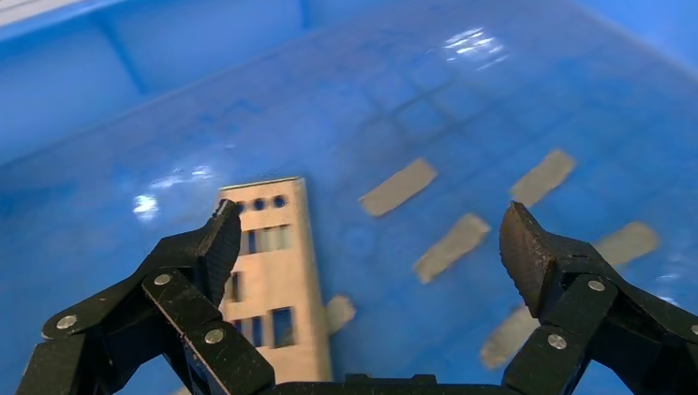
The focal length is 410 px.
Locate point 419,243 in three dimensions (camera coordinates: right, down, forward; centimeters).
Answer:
(3.7, 2.4, 21.6)

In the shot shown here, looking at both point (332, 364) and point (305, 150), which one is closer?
point (332, 364)

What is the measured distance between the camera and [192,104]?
0.911 feet

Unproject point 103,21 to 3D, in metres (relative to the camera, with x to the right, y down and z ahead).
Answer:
(-0.140, -0.101, 0.230)

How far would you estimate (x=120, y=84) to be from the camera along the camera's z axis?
0.261 m

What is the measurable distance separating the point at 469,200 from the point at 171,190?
175 mm

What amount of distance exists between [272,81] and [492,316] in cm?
20.5

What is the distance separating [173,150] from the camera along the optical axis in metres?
0.260

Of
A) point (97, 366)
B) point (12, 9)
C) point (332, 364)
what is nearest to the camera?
point (97, 366)

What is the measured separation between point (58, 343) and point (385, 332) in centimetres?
13.6

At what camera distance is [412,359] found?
0.607 feet

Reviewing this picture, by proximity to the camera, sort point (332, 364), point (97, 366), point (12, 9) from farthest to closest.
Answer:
point (12, 9) > point (332, 364) > point (97, 366)

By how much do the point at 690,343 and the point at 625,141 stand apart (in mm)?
190

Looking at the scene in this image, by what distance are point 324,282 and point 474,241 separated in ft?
0.266

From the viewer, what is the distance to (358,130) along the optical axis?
0.260m

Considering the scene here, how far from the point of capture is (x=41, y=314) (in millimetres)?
209

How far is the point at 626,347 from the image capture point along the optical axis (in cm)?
10.1

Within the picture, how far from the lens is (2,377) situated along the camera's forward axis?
19.4 cm

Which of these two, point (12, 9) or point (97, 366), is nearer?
point (97, 366)

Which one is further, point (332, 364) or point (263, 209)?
point (263, 209)

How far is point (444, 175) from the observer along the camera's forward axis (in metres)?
0.238

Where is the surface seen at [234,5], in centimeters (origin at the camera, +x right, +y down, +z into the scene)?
(-7.4, -12.4, 26.0)

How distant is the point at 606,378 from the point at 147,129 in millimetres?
292
